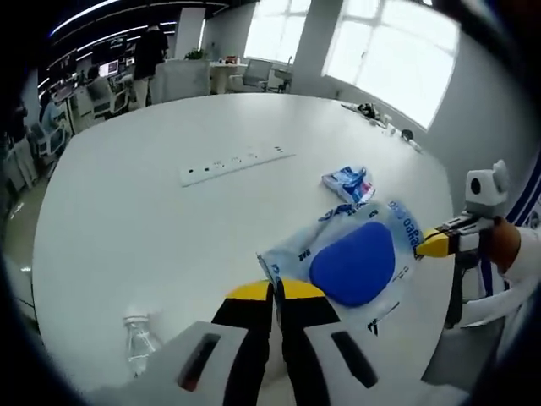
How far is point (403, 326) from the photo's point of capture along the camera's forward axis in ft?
0.608

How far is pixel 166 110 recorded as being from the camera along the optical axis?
0.542 metres

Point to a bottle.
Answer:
(140, 340)

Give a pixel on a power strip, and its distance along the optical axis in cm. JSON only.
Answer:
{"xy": [235, 165], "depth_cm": 37.1}

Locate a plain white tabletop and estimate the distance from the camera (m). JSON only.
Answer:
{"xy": [169, 228], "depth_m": 0.236}

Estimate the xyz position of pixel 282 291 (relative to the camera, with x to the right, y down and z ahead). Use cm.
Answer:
(0.4, 5.3, 9.6)

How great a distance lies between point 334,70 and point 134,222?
2898mm

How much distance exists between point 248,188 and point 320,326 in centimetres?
29.4

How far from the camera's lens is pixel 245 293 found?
3.64 inches

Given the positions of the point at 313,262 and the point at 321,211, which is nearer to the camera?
the point at 313,262

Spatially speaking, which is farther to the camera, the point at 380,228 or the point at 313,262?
the point at 380,228

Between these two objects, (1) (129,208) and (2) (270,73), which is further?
(2) (270,73)

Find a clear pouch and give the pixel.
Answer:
[303, 245]

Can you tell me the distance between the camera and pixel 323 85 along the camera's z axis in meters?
2.225

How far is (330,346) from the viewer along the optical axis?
0.046 m

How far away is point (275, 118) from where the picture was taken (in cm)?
62.2

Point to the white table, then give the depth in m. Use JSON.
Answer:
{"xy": [127, 220], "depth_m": 0.221}

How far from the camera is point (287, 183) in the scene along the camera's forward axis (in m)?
0.369

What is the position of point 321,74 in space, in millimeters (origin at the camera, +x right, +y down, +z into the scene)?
(693, -1930, 2137)

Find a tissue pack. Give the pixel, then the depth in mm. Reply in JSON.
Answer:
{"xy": [348, 183], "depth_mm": 354}

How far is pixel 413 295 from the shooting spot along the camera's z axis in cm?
22.8

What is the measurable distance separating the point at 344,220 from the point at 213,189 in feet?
0.758

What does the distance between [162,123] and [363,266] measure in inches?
25.05
